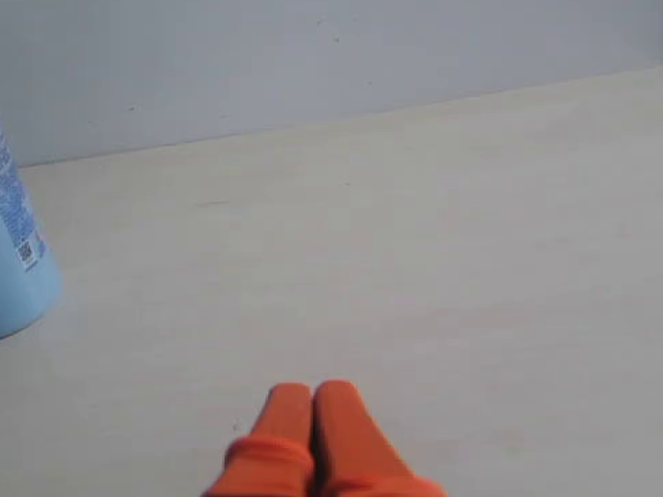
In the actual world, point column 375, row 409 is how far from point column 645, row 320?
approx. 6.6 in
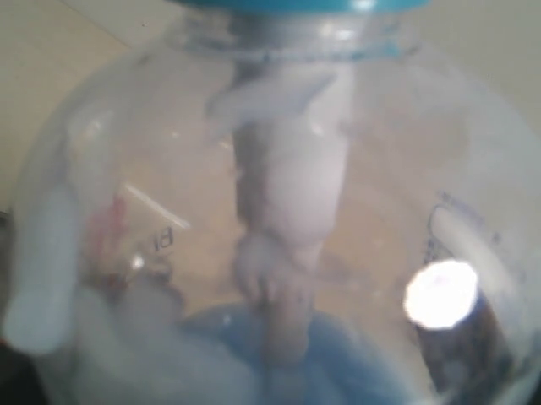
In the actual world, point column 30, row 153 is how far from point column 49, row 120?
approx. 1.9 in
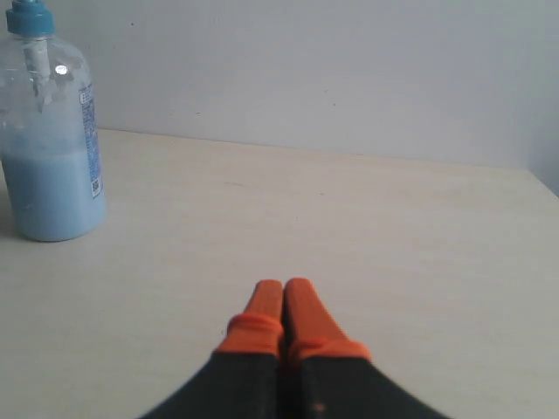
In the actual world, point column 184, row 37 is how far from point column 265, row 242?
approx. 13.5 in
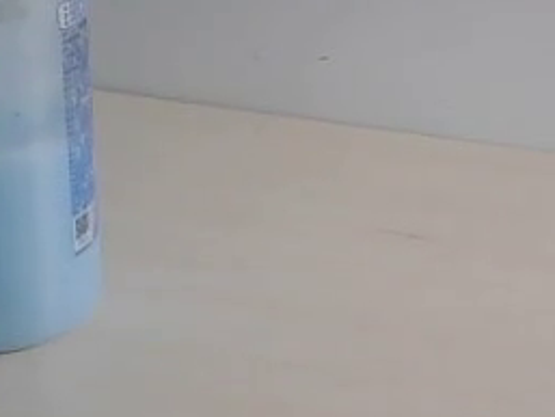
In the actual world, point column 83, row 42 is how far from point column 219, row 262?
approx. 5.9 in
